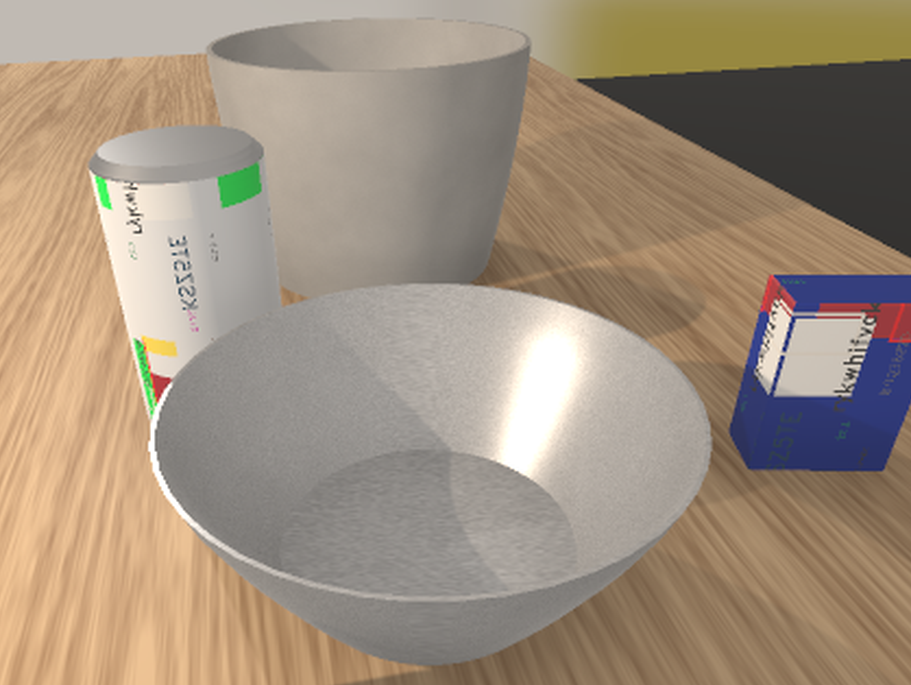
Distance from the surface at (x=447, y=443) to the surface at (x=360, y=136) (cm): 16.7
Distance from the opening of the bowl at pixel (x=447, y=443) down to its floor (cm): 6.0
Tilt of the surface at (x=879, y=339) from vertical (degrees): 0
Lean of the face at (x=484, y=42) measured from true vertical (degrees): 3
